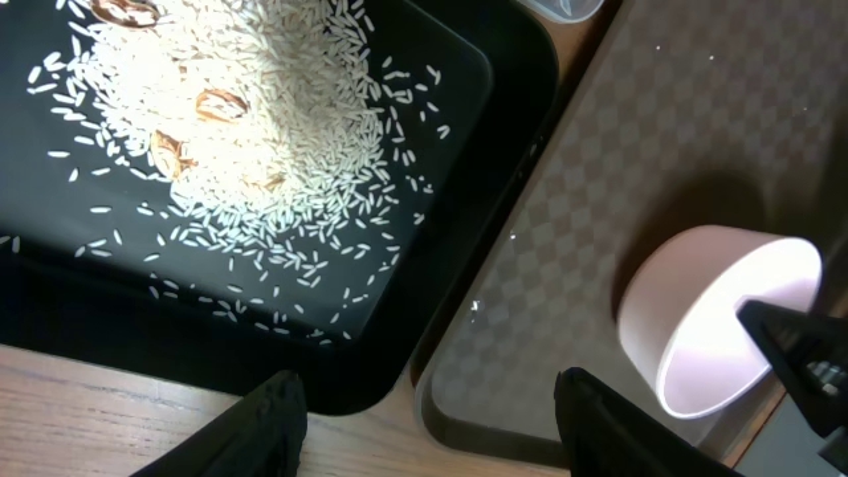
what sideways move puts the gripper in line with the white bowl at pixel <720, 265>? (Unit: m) Right: 0.161 metres
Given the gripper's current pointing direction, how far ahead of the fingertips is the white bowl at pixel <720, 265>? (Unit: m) Approx. 0.134 metres
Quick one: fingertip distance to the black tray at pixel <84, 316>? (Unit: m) Approx. 0.155 metres
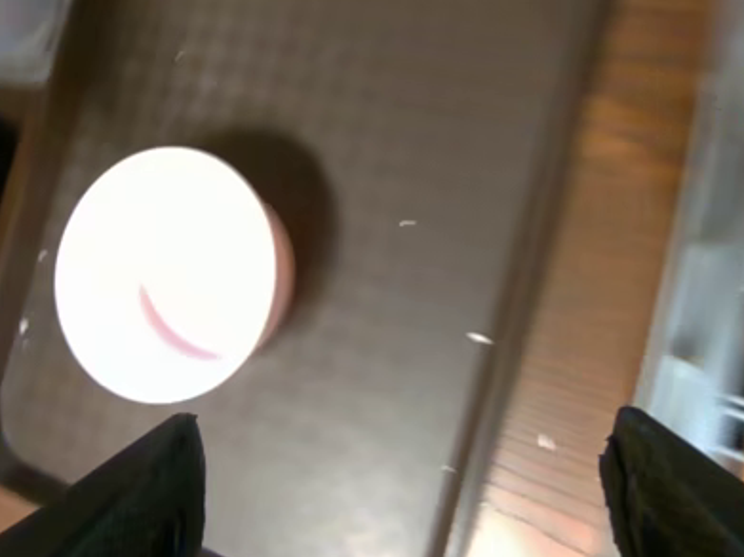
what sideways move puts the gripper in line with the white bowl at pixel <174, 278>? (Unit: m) Left: 0.121 metres
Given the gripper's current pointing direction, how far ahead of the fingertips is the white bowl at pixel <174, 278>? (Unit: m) Approx. 0.224 metres
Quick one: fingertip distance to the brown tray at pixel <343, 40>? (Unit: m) Approx. 0.273 metres
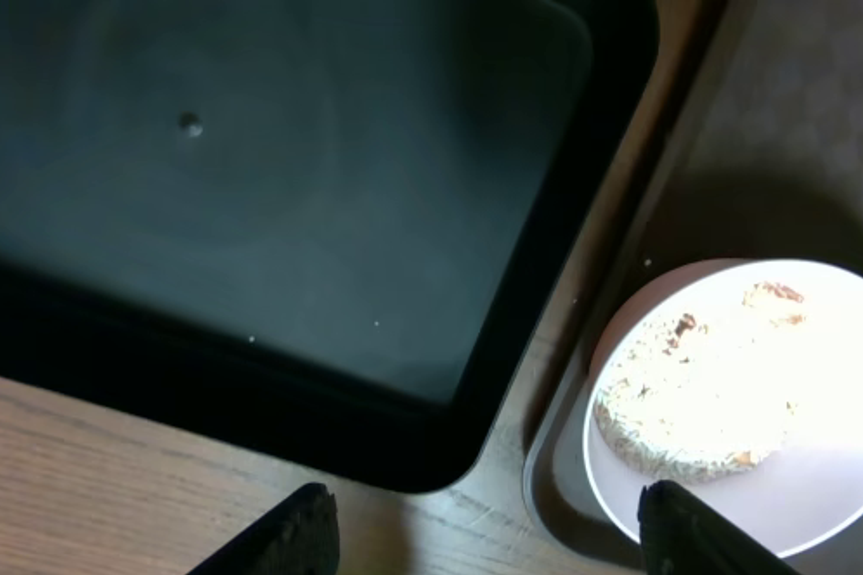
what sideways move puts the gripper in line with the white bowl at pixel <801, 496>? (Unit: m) Right: 0.121 metres
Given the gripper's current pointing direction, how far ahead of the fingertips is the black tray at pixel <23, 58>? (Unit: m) Approx. 0.137 metres
